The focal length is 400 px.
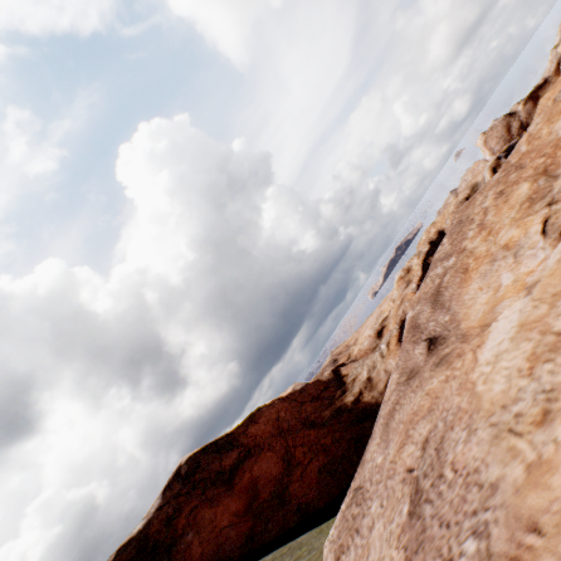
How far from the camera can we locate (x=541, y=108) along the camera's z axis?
39.9 m

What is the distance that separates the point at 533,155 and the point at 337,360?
29921 mm

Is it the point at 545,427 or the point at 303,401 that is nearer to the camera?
the point at 545,427

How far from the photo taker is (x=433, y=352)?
1565cm

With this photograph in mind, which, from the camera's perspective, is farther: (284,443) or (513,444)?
(284,443)

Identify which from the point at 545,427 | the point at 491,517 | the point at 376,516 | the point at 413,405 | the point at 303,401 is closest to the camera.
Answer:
the point at 491,517

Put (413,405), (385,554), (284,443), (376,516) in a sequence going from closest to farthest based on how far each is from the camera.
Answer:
(385,554) → (376,516) → (413,405) → (284,443)

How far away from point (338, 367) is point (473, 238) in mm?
22541

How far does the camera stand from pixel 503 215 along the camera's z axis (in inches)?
741

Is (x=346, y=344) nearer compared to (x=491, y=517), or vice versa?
(x=491, y=517)

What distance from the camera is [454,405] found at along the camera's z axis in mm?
9001

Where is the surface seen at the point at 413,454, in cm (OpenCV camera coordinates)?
(323, 418, 970)

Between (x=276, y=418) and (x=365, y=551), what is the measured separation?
20.5 m

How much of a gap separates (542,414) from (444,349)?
9169 millimetres

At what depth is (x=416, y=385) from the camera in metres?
13.7

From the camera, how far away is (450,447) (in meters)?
7.84

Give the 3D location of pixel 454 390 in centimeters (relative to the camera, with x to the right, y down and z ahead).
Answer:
(425, 265, 968)

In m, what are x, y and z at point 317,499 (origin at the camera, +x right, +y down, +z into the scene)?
(2.28, 12.92, 24.10)

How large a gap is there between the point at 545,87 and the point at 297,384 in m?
50.2

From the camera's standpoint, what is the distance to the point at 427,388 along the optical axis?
1195 centimetres

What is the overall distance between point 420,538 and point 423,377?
25.1 ft

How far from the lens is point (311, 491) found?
2451cm

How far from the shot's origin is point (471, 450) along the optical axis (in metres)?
7.10
